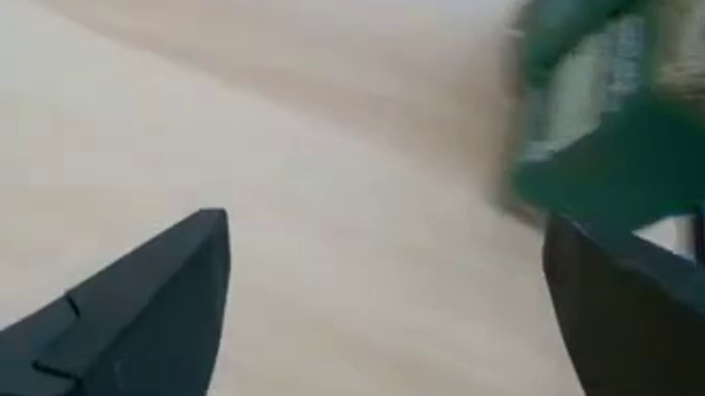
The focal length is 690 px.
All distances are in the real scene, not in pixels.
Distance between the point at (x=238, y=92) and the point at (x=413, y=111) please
It's about 58mm.

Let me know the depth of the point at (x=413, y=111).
About 220mm from the camera.

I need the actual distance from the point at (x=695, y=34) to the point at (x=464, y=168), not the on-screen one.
It's about 82mm.

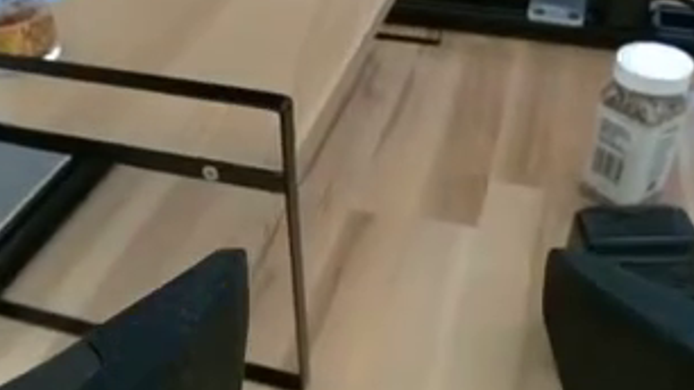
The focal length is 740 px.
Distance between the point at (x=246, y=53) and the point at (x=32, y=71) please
It's about 111mm.

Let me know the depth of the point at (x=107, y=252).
About 479mm from the camera.

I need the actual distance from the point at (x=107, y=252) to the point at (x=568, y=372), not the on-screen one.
It's about 426mm.

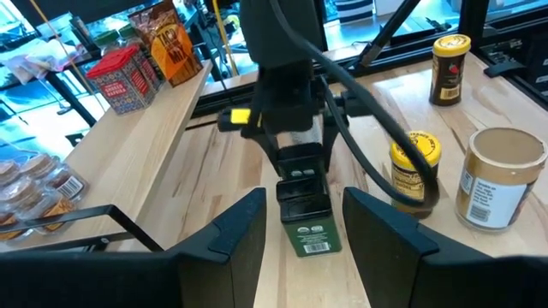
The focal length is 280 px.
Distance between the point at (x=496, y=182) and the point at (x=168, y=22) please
It's about 502mm.

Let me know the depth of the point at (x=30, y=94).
About 3394mm from the camera.

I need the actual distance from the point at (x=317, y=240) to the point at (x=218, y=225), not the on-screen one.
It's about 273mm.

